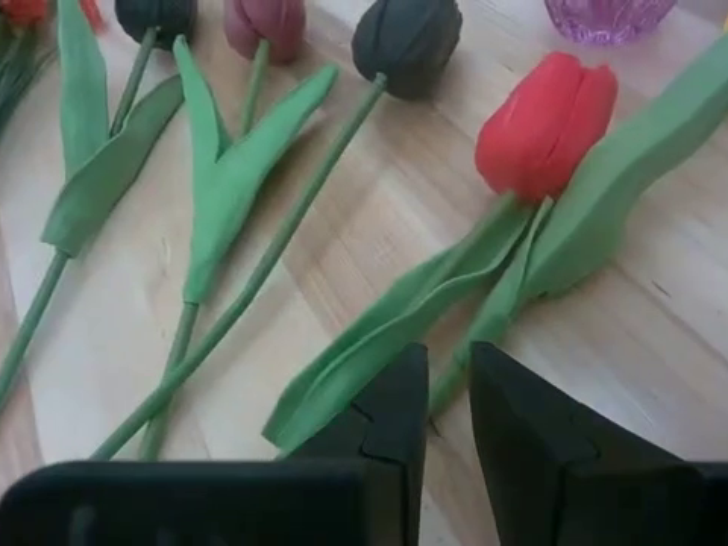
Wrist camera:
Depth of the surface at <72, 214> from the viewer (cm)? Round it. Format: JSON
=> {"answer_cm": 18}
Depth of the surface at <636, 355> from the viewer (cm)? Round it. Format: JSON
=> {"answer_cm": 12}
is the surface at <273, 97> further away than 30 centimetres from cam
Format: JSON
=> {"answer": false}
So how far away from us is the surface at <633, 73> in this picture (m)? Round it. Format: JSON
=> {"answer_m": 0.17}
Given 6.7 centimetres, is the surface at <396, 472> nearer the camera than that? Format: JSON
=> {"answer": true}
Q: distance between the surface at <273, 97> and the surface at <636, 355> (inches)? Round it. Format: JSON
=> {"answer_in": 6}
